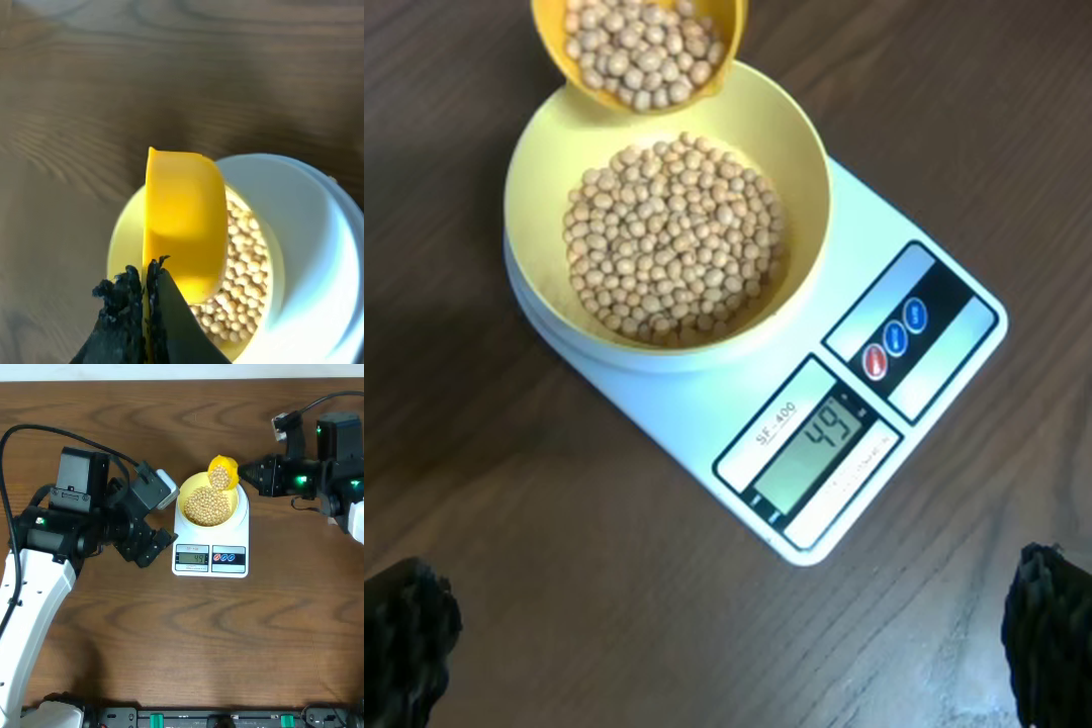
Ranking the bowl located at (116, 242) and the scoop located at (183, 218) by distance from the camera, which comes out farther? The bowl
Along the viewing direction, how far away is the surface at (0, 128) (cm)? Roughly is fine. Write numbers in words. Sixty-three centimetres
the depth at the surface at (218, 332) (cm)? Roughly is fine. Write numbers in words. Twenty-one centimetres
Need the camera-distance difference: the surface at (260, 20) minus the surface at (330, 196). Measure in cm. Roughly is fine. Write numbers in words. Ten centimetres
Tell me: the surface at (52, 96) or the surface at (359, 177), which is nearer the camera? The surface at (359, 177)
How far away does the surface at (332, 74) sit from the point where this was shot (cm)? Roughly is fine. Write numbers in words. Twenty-five centimetres
